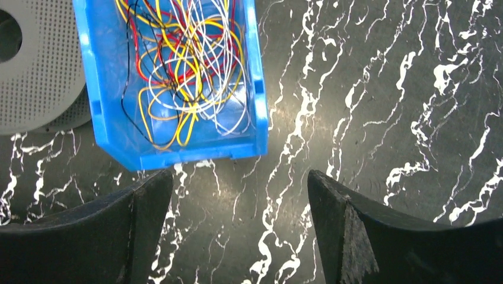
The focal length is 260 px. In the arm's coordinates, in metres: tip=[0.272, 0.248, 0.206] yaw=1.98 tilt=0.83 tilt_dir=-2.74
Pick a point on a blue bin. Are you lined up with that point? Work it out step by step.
Blue bin: pixel (100, 22)
Spot straight below the gripper: (242, 155)
Gap right in the image ≈ -0.127 m
Gap up in the image ≈ 0.126 m
Image right, in the arm's axes = (cos(yaw), sin(yaw)) = (cos(1.98), sin(1.98)) = (-0.398, 0.917)
Image up, in the arm's axes = (-sin(yaw), cos(yaw)) = (-0.917, -0.398)
Move = gap right · image right + gap up · image up = -0.127 · (-0.398, 0.917) + 0.126 · (-0.917, -0.398) = (-0.065, -0.167) m
New position = tip + move = (0.272, 0.248) + (-0.065, -0.167) = (0.207, 0.081) m
Distance to move = √((-0.065)² + (-0.167)²) = 0.179 m
Lined up (within 0.02 m)? 0.179 ≥ 0.02, so no
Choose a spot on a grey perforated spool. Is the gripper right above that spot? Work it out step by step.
Grey perforated spool: pixel (43, 81)
Spot straight below the gripper: (242, 155)
Gap right in the image ≈ -0.201 m
Gap up in the image ≈ 0.079 m
Image right, in the arm's axes = (cos(yaw), sin(yaw)) = (cos(1.98), sin(1.98)) = (-0.398, 0.917)
Image up, in the arm's axes = (-sin(yaw), cos(yaw)) = (-0.917, -0.398)
Move = gap right · image right + gap up · image up = -0.201 · (-0.398, 0.917) + 0.079 · (-0.917, -0.398) = (0.008, -0.216) m
New position = tip + move = (0.272, 0.248) + (0.008, -0.216) = (0.280, 0.032) m
Distance to move = √(0.008² + (-0.216)²) = 0.216 m
Lined up (within 0.02 m)? 0.216 ≥ 0.02, so no
